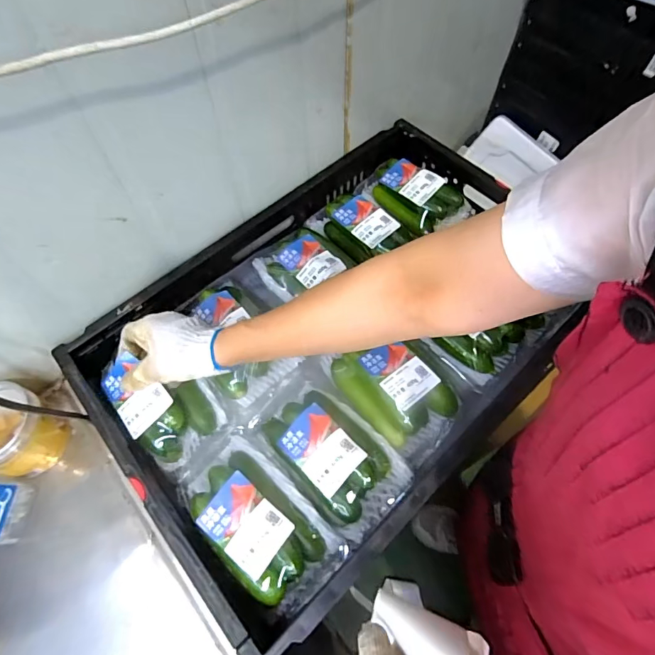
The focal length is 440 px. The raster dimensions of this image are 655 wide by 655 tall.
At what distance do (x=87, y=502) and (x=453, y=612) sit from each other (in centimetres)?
97.2

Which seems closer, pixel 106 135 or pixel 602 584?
pixel 602 584

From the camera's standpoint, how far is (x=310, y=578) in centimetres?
48.0

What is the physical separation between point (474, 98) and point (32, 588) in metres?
0.97

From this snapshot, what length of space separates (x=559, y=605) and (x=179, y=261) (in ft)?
1.69

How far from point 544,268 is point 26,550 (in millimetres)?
575

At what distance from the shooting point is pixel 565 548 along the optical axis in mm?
320

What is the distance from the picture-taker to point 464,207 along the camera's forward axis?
650 millimetres

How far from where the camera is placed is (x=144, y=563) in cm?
48.9

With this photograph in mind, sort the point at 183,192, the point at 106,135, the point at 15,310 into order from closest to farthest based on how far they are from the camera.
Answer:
1. the point at 106,135
2. the point at 15,310
3. the point at 183,192

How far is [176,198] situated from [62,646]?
472mm

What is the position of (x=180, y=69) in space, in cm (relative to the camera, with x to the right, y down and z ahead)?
(-13.5, -23.9, 38.4)

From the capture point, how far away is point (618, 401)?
240 mm

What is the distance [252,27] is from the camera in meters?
0.40

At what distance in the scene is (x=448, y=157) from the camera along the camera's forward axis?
644 mm

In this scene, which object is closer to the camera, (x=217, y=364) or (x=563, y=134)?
(x=217, y=364)

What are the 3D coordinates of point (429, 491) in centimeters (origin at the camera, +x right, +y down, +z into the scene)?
(9.8, 15.5, 44.2)

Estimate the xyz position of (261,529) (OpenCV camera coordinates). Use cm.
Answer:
(-6.4, 19.1, 44.4)

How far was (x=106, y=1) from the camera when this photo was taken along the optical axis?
0.31 metres

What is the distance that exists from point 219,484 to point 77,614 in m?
0.19

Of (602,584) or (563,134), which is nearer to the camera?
(602,584)

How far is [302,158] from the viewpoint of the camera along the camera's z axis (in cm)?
76.3

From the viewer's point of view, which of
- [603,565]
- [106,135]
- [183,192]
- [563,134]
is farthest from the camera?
[563,134]
